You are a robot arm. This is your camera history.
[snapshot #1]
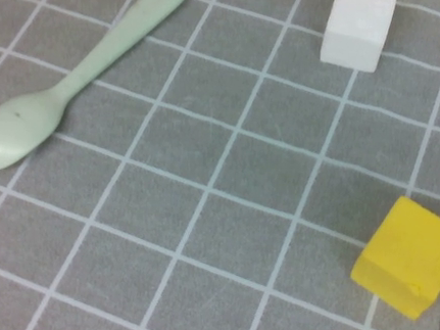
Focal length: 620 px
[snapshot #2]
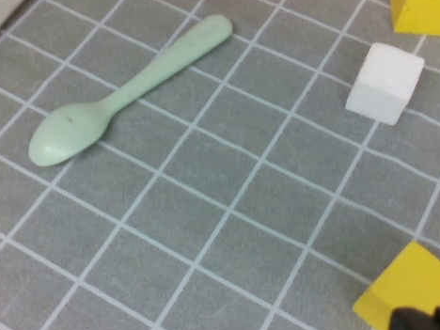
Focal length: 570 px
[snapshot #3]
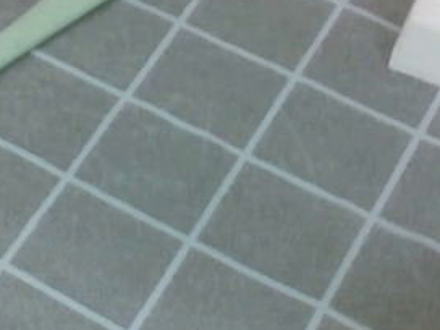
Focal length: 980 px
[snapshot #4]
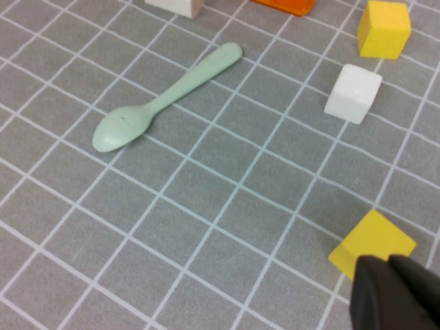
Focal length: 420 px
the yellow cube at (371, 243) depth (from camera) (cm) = 26.5
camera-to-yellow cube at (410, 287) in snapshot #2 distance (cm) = 26.5
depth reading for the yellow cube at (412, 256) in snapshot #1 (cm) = 26.0
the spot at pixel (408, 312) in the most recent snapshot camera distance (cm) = 8.5
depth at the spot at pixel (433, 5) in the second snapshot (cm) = 37.2
